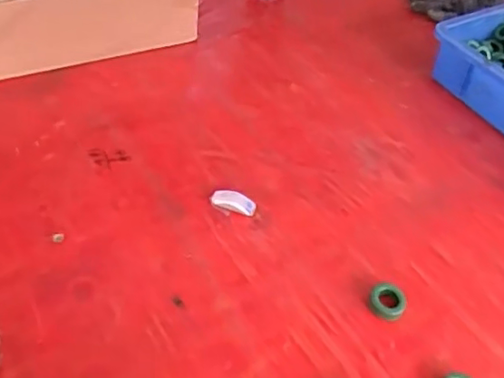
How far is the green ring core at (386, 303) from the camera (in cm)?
51.0
